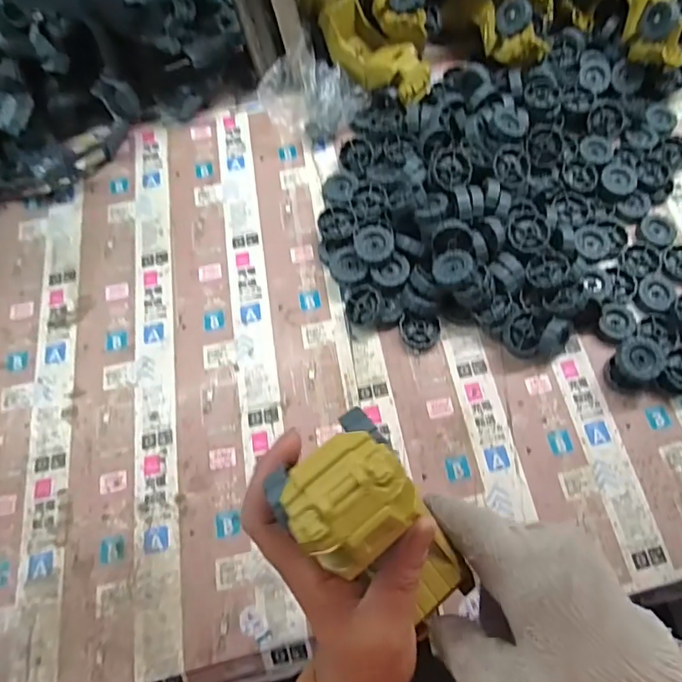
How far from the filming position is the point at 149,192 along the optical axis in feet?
1.92

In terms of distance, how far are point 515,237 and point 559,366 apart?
0.13 metres

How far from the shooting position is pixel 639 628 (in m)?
0.25

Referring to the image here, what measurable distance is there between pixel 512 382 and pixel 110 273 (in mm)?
422

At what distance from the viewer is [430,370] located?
0.46 m

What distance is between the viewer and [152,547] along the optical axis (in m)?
0.45

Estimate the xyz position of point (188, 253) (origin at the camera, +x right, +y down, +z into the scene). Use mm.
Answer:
(-154, -93, 546)

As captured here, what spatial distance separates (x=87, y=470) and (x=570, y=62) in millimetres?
667

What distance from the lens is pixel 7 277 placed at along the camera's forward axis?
0.57 metres

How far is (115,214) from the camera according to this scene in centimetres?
57.9

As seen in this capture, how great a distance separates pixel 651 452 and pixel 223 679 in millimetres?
398

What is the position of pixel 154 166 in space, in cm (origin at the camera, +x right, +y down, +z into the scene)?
(-20.6, -20.0, 59.7)

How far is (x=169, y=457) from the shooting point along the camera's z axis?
0.47m

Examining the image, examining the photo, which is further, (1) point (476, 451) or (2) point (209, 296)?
(2) point (209, 296)

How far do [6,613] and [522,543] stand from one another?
422 millimetres

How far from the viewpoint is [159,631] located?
0.42 m

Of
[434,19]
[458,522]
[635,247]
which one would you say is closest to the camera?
[458,522]

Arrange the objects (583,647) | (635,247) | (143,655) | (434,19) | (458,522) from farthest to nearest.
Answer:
(434,19)
(635,247)
(143,655)
(458,522)
(583,647)

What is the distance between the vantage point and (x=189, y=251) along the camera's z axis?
0.55 m

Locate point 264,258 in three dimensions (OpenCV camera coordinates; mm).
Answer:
(-75, -87, 530)

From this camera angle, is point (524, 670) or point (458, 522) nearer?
point (524, 670)

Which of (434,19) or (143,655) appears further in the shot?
(434,19)

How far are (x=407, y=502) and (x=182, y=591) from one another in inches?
11.04
